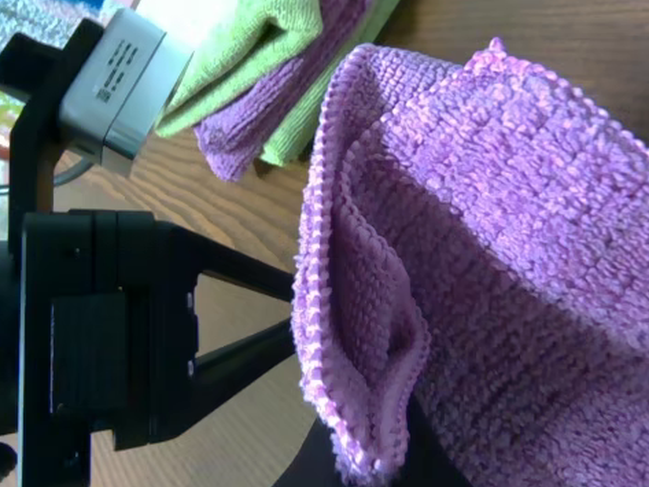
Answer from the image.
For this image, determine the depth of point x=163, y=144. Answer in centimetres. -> Approx. 43.2 centimetres.
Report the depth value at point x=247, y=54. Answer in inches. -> Approx. 10.0 inches.
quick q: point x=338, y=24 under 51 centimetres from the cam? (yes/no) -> Yes.
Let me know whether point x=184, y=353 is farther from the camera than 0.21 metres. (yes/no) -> No.
